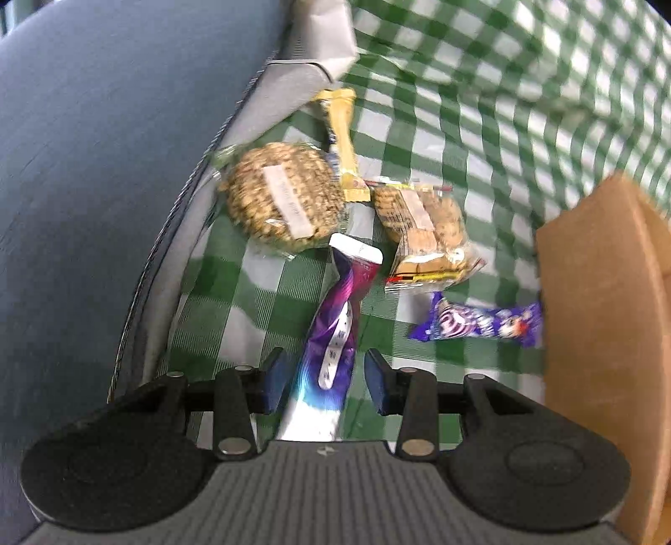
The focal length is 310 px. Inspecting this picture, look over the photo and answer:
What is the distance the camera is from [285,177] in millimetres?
201

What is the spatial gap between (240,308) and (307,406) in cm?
7.0

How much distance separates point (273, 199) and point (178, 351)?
11.0 cm

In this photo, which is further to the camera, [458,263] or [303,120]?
[303,120]

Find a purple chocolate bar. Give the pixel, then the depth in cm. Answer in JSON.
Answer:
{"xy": [478, 325], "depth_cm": 21.0}

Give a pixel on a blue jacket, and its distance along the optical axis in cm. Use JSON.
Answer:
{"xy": [105, 168], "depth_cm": 10.2}

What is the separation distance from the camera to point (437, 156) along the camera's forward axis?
29.2 cm

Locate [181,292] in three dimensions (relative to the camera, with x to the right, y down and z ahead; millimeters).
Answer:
(-92, 8, 181)

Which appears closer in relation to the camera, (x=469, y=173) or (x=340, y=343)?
(x=340, y=343)

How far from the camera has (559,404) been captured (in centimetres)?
20.0

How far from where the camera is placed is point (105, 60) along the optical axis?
0.087m

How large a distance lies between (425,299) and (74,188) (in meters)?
0.231

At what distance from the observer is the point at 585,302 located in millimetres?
201

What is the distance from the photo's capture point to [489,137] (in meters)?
0.337

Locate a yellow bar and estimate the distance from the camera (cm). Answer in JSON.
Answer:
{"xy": [344, 143], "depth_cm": 24.3}

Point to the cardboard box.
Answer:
[604, 315]

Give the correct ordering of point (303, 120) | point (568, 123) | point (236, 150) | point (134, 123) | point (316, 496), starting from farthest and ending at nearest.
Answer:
point (568, 123) > point (303, 120) > point (236, 150) > point (134, 123) > point (316, 496)

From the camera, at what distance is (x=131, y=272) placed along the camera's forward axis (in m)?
0.145

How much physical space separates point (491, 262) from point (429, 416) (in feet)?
0.770

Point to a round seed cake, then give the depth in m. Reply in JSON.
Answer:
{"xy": [281, 197], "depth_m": 0.196}

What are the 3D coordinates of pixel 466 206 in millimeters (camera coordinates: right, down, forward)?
(135, -72, 277)

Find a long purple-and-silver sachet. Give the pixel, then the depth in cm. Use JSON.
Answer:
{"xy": [331, 348], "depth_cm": 16.3}

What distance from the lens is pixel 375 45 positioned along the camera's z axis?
335 mm
